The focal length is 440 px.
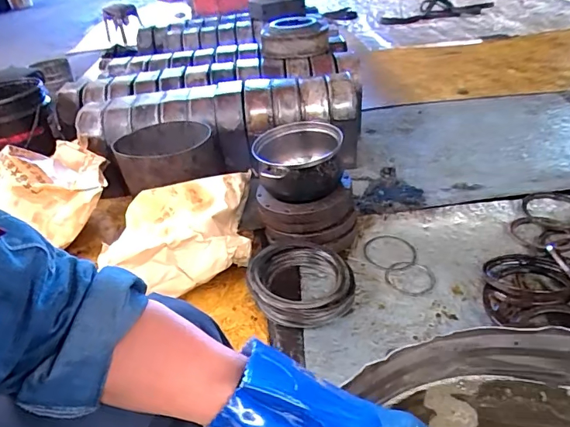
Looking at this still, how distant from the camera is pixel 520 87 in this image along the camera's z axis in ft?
7.569

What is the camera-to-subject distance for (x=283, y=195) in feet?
3.478

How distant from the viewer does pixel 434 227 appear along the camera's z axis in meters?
1.143

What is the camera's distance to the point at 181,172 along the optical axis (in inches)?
46.02

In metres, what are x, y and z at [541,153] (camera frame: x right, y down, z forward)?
(0.923, -0.218, 1.562)

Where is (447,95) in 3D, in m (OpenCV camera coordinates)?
(0.793, -0.577, 2.129)

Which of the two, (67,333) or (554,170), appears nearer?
(67,333)

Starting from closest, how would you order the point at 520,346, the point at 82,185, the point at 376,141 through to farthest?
the point at 520,346 → the point at 82,185 → the point at 376,141

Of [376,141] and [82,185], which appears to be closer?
[82,185]

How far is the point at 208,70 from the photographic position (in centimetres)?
176.9

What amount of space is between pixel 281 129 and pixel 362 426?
0.911 m

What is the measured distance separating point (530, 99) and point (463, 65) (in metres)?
0.593

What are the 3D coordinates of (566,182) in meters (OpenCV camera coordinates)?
(0.888, -0.098, 1.370)

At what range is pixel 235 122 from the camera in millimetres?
1432

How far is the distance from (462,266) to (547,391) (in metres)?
0.584

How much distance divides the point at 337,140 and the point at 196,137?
0.498 meters

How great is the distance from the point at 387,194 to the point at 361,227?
0.155 metres

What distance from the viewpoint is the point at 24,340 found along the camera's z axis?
0.942 feet

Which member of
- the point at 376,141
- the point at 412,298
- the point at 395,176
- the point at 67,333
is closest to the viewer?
the point at 67,333

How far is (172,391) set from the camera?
1.061ft

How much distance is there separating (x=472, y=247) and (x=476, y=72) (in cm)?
163.6

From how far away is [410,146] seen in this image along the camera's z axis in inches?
62.13
